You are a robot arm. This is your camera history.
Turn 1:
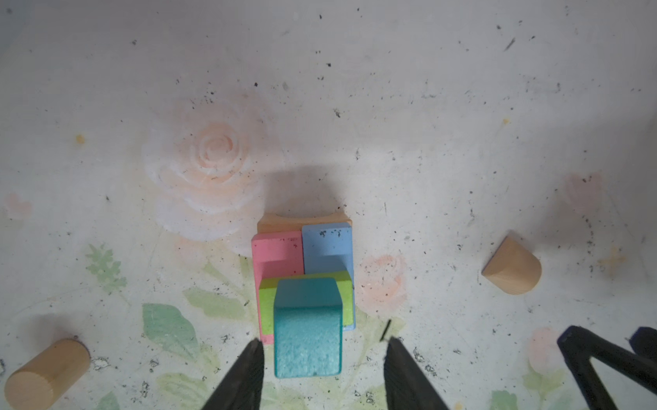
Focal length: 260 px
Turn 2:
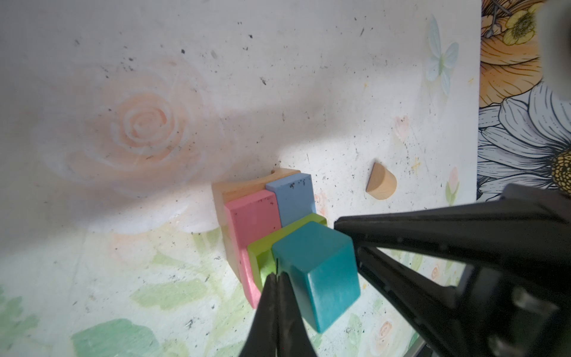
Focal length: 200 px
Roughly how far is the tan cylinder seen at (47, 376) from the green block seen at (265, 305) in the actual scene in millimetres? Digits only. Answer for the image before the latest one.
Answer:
153
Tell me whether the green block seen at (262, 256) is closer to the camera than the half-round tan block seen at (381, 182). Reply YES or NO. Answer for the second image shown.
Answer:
YES.
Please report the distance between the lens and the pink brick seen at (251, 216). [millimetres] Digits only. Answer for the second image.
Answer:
113
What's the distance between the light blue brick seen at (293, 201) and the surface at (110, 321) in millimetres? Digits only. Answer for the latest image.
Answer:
129
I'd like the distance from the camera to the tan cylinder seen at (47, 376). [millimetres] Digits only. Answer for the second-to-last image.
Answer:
162
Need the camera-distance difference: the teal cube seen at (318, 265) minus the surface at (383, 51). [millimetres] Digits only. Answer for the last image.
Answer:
-149
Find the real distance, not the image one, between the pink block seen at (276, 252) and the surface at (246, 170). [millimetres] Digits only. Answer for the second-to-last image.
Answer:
67
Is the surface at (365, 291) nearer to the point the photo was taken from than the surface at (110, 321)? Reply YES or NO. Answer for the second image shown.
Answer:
NO.
